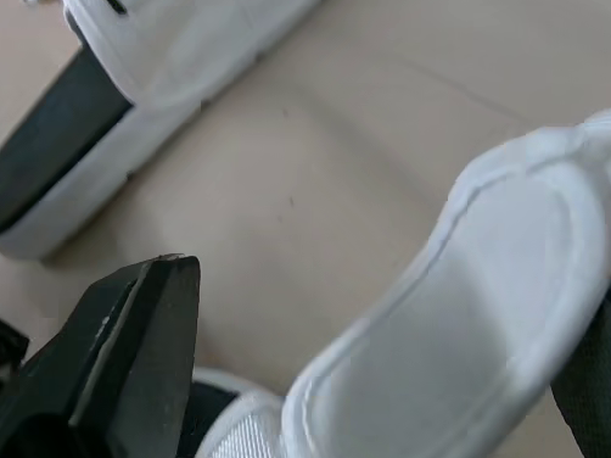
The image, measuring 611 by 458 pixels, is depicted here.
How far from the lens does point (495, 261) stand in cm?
8.4

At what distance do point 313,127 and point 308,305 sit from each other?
0.252 feet

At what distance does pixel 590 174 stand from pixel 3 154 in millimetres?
271

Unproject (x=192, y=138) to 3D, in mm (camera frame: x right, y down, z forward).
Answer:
(-56, -45, 237)

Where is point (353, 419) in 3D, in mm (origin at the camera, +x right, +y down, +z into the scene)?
(9, 35, 86)

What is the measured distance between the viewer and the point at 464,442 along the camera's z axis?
2.92 inches

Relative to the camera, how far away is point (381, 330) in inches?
3.83

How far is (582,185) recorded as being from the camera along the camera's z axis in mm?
78

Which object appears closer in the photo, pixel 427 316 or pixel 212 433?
pixel 427 316

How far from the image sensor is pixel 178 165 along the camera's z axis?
235mm

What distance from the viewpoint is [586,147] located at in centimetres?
8.9

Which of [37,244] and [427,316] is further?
[37,244]

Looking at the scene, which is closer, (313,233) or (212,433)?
(212,433)

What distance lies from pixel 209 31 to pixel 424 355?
0.175 metres

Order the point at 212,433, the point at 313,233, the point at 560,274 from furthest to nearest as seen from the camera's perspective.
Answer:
the point at 313,233
the point at 212,433
the point at 560,274

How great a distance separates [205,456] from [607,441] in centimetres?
10.1

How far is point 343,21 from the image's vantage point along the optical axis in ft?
0.706

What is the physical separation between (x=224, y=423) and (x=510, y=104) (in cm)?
13.8

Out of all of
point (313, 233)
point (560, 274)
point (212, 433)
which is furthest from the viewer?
point (313, 233)

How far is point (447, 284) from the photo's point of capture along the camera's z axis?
0.301 ft

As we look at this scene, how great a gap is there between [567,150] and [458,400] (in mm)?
49

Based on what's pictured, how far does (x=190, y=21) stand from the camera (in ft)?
0.651

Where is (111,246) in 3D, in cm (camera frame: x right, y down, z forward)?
(-9.6, 0.9, 23.8)
